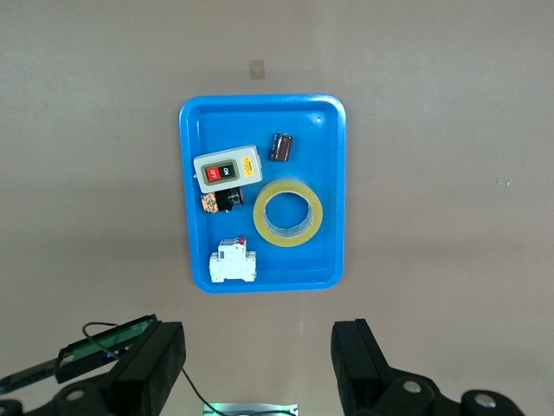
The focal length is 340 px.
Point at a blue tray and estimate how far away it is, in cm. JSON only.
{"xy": [214, 123], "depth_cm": 55.3}
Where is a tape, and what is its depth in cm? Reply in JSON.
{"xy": [295, 236], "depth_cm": 55.6}
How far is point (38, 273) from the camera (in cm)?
59.9
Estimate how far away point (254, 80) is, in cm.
53.9
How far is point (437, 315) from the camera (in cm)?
65.8
